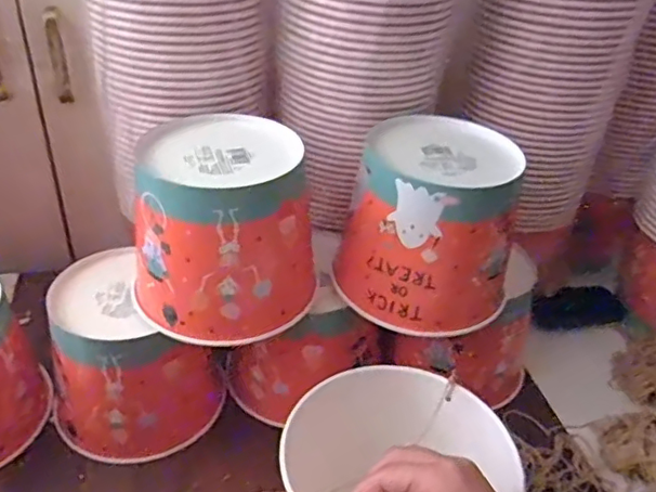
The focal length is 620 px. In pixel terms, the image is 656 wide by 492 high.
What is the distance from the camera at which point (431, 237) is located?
481 mm

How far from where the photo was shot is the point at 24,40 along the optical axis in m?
0.680

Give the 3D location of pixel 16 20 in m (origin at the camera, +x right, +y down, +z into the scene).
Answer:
(-0.338, -0.245, 0.668)

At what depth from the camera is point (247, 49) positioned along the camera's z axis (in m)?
0.553

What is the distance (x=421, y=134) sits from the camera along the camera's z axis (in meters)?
0.539

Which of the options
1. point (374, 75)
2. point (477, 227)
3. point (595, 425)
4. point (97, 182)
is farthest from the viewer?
point (97, 182)

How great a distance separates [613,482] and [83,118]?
68.4 cm

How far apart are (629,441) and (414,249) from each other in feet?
0.995

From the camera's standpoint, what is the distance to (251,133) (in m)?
0.522

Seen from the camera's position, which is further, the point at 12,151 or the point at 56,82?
the point at 12,151

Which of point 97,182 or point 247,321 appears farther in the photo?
point 97,182

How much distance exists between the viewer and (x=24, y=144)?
785mm

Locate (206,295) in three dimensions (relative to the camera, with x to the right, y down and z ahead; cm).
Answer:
(-9.5, 3.8, 48.0)

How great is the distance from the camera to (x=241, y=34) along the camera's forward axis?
0.543 meters

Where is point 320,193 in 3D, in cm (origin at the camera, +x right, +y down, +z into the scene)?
(-0.7, -5.4, 63.1)

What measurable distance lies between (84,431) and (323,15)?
0.423m

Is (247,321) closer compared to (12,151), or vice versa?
(247,321)

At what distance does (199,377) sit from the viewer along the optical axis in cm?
56.4

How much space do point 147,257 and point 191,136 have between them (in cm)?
11.1

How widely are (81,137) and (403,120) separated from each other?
0.417 meters

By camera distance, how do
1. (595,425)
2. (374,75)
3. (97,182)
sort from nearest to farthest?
(374,75) < (595,425) < (97,182)

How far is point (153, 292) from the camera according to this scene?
1.657 feet

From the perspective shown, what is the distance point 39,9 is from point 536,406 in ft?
2.214
